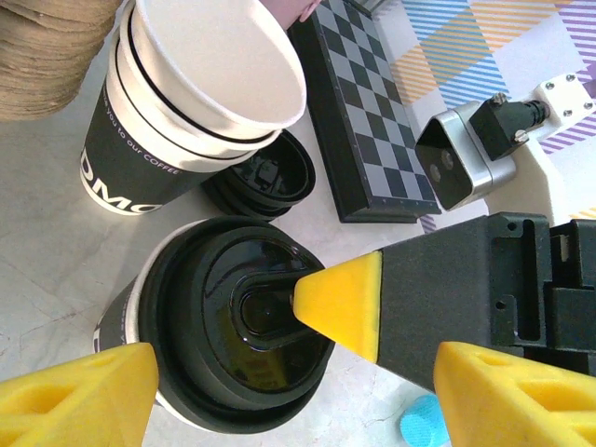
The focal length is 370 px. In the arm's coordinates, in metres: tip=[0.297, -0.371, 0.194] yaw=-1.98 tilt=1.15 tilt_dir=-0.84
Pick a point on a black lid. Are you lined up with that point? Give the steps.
Black lid: at (234, 326)
Spot straight below the gripper: (198, 381)
Gap right in the picture ~ 0.011 m
Gap up in the picture ~ 0.020 m
Picture right, in the arm's axes = (cos(yaw), sin(yaw)) = (cos(-1.98), sin(-1.98)) = (-0.398, -0.917)
Picture up, in the arm's axes = (-sin(yaw), cos(yaw)) = (0.917, -0.398)
Move = gap right * picture right + gap up * picture up = 0.011 * (-0.398, -0.917) + 0.020 * (0.917, -0.398) = (0.014, -0.018) m
New position = tip + move = (0.297, -0.371) + (0.014, -0.018) = (0.311, -0.389) m
Length of the move = sqrt(0.014**2 + (-0.018)**2) = 0.023 m
Lined up (within 0.02 m)? 0.023 >= 0.02, so no
